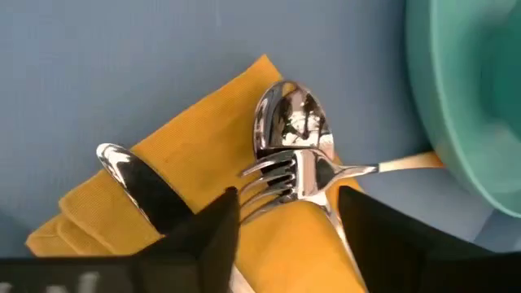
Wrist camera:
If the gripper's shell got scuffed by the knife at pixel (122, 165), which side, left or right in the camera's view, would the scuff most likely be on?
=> Left.
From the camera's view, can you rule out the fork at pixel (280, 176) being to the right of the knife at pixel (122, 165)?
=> No.
